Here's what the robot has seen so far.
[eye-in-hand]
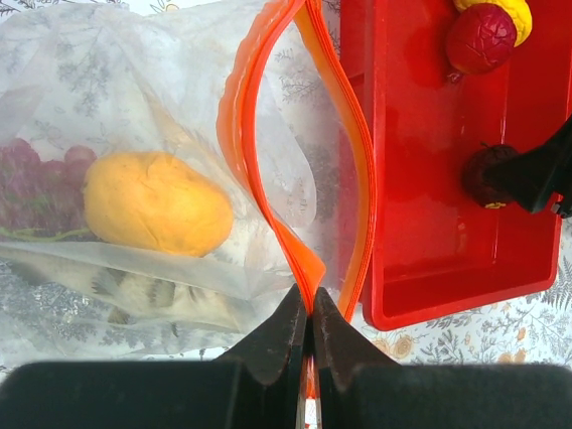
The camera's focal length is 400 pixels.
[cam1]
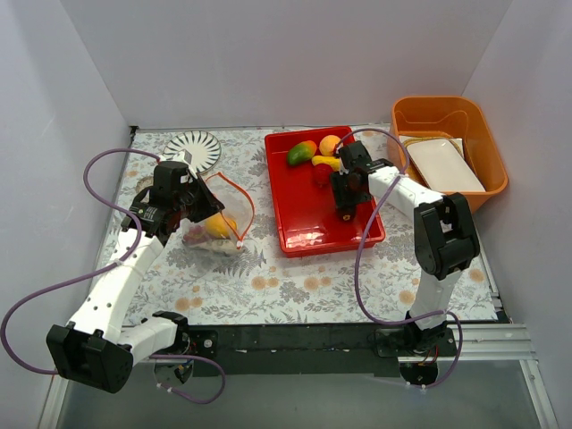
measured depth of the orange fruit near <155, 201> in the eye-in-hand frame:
8.8 inches
